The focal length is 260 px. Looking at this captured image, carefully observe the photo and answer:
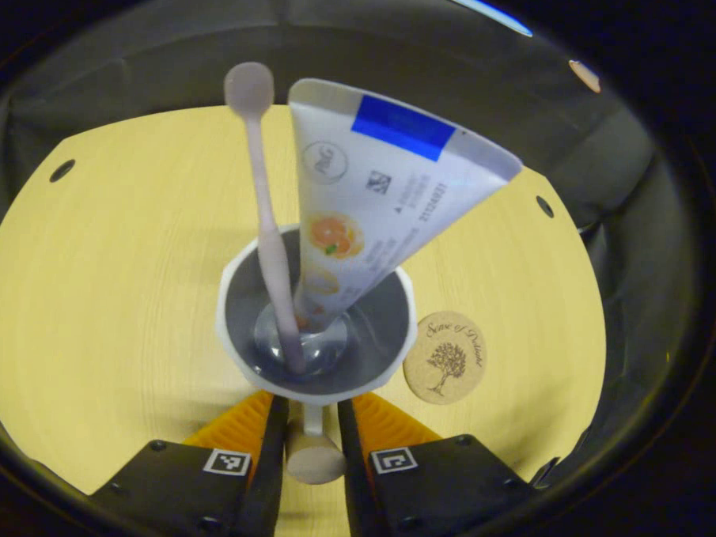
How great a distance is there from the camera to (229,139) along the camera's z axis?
25.8 cm

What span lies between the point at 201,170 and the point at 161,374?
243mm

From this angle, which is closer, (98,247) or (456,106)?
(98,247)

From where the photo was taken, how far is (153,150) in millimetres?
222

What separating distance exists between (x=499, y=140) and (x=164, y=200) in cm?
59.9

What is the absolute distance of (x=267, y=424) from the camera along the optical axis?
8.6 cm

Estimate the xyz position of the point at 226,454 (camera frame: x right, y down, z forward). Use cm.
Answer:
(-4.1, 7.4, 5.5)

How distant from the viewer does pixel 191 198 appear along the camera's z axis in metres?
0.206

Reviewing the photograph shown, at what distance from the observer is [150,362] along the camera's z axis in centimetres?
13.4

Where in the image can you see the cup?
(318,323)

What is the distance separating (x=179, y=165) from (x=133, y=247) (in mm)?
130

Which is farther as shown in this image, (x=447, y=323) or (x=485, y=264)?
(x=485, y=264)

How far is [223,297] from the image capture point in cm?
8.8

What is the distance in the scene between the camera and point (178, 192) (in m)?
0.205

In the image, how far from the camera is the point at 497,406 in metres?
0.200

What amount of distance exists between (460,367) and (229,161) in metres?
0.344

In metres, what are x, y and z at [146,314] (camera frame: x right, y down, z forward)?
(-0.169, 0.043, 0.149)
